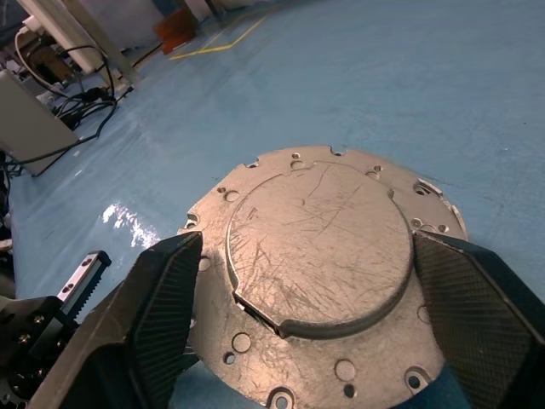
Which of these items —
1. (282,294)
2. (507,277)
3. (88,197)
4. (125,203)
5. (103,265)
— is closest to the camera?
(507,277)

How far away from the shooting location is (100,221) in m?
0.358

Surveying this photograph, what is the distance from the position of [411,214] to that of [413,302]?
0.100 ft

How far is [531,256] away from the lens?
0.455 feet

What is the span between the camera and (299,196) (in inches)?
4.40

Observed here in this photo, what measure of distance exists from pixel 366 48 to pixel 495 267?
0.327m

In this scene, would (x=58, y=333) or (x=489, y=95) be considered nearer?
(x=58, y=333)

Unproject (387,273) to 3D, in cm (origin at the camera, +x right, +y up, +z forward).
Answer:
(3.2, -1.8, 9.1)

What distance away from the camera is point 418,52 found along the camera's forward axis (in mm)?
291

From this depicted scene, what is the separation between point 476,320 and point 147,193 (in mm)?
331

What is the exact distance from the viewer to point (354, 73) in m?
0.319

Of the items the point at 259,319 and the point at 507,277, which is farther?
the point at 259,319

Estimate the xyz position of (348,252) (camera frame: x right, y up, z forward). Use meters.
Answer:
(0.023, -0.014, 0.096)

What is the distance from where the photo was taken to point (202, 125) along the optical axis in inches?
16.28

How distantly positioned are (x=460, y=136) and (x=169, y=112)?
0.429 meters

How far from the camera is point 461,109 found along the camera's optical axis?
0.714 ft

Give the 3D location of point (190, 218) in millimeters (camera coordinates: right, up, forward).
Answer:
(-28, -5, 122)

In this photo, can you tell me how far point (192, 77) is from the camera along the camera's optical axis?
60.0 centimetres

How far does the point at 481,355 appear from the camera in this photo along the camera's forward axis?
0.068 meters

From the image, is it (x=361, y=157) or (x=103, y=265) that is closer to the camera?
(x=361, y=157)

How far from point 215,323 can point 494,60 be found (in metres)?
0.261

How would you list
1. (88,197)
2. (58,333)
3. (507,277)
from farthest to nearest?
1. (88,197)
2. (58,333)
3. (507,277)

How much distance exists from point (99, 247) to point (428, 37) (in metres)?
0.362
